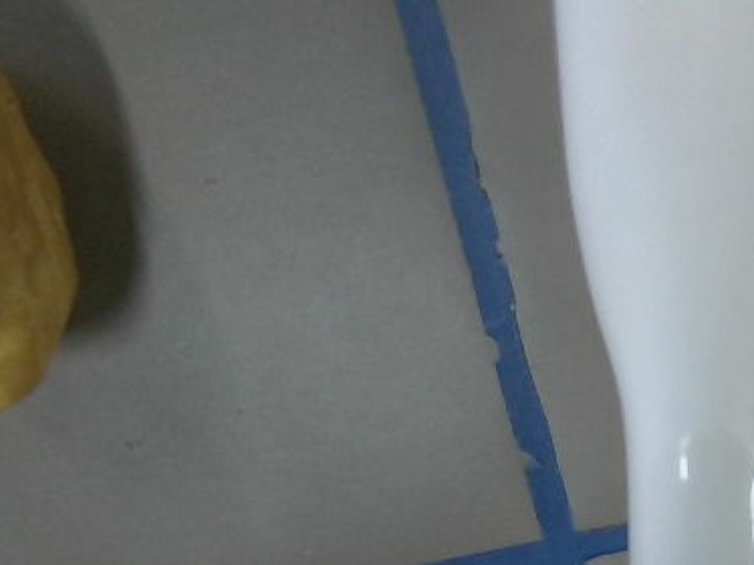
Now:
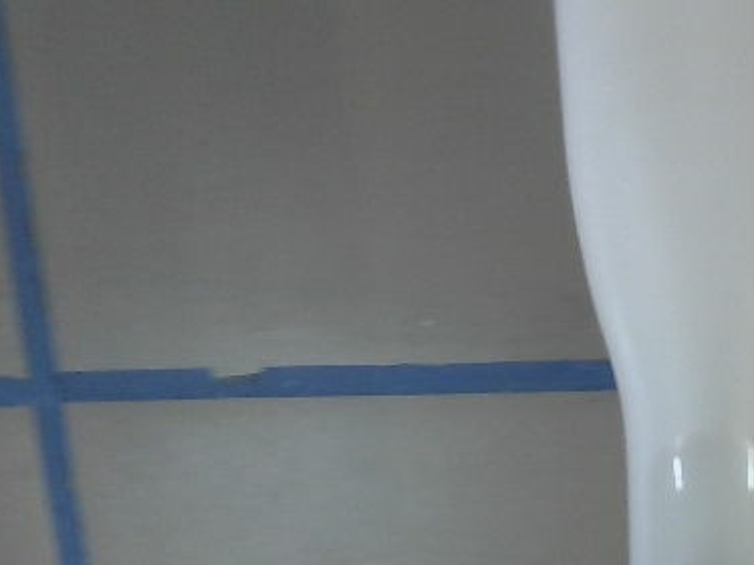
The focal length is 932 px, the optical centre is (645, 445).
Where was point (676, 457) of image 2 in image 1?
moved
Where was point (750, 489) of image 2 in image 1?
moved
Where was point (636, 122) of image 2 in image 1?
moved
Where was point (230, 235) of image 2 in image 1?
out of view
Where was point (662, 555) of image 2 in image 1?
moved
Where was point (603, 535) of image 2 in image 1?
out of view
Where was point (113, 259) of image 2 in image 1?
out of view
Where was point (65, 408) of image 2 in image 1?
out of view
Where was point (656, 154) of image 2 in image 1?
moved
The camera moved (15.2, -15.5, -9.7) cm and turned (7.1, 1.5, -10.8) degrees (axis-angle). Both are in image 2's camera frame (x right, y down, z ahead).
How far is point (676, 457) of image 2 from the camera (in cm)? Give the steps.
Match in image 1: it moved, so can't triangulate
Estimated depth: about 13.7 cm
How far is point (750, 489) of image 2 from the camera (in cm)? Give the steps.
Match in image 1: it moved, so can't triangulate
Estimated depth: about 13.7 cm
